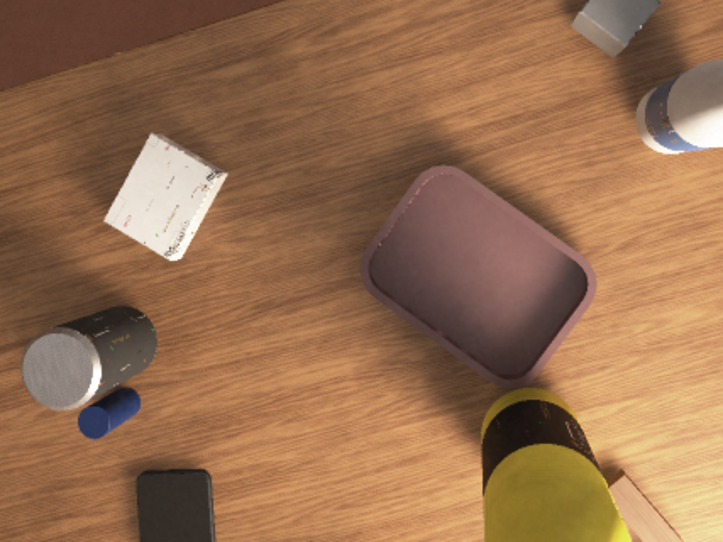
What distance separates the cylinder at 109,412 from the camera? Answer in a sentence.
Answer:
From the viewpoint of this photo, the cylinder at 109,412 is 71.0 centimetres away.
Find the distance between the cylinder at 109,412 and point 78,49. Tell me briefly.
Answer:
Straight-line distance, the cylinder at 109,412 to point 78,49: 113.4 centimetres.
From where this photo was taken, how far away is the bottle at 711,105? Answer in a sentence.
Answer:
In camera coordinates, the bottle at 711,105 has a depth of 50.7 centimetres.
What depth would a depth sensor at the camera report for the tray at 478,276? Answer in a sentence.
Answer:
From the lens, the tray at 478,276 is about 71.2 centimetres away.
closest to cam between point 78,49 and the box at 165,197? Answer in a sentence.
Answer:
Of the box at 165,197 and point 78,49, the one nearer the lens is the box at 165,197.
what is distance of point 41,397 to the camera
Answer in a sentence.
Answer:
From the lens, point 41,397 is about 65.1 centimetres away.
please estimate depth for point 436,354
Answer in a sentence.
Answer:
Looking through the camera, point 436,354 is about 72.8 centimetres away.
